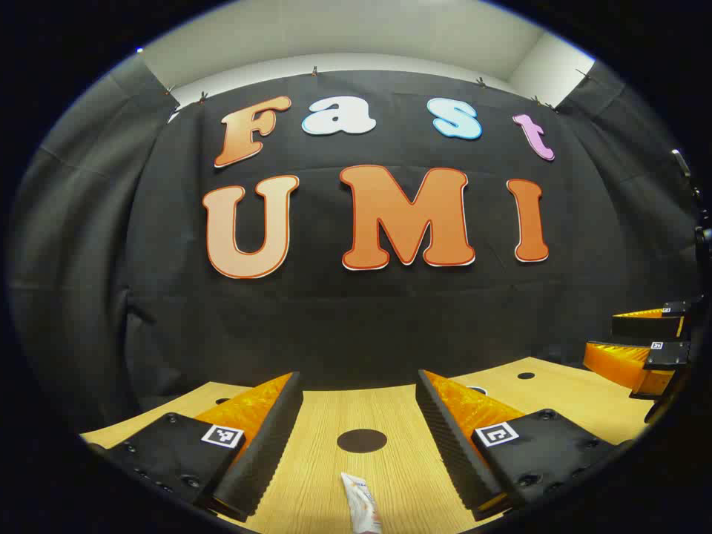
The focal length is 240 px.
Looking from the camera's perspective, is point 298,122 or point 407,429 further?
point 298,122

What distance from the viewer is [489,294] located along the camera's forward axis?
0.630m

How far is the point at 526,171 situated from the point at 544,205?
0.488 ft

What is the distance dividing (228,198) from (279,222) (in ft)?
0.672

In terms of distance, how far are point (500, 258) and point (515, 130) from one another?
0.591 metres

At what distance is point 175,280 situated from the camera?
60.1 centimetres

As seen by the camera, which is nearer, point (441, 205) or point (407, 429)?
point (407, 429)

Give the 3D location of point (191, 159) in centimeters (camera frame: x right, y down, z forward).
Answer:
(-61.1, -45.7, 63.9)

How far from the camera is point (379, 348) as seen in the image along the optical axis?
61.0 cm

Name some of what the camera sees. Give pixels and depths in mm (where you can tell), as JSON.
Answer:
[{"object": "dark round coaster", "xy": [361, 440], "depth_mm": 318}, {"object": "wooden desktop", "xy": [322, 415], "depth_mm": 423}, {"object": "white toothpaste tube", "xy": [360, 504]}]

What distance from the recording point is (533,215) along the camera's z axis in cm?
59.4

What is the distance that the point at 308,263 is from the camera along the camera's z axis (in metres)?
0.621

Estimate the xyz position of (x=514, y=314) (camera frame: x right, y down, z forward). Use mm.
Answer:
(503, 170, 619)

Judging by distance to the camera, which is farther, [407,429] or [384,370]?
[384,370]

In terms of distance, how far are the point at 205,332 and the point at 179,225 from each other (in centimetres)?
40.4

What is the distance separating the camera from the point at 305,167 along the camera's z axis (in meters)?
0.646

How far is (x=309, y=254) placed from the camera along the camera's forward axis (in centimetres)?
62.3

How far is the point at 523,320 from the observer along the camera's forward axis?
1.992ft
